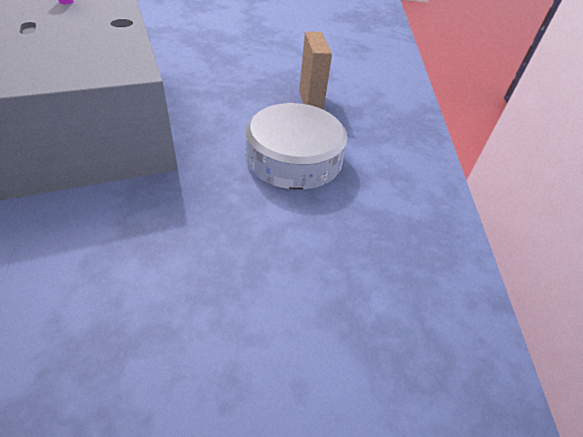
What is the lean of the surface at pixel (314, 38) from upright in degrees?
89

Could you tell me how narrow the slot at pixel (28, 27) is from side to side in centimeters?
1.1

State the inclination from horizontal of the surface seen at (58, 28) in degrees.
0

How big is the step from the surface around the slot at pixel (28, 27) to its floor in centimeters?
0.4

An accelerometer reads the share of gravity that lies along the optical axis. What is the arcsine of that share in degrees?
46

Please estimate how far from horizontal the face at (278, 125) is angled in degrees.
0

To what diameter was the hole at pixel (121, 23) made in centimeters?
1.8

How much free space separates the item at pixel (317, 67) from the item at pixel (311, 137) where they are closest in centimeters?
3.5

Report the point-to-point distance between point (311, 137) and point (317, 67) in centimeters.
9.2

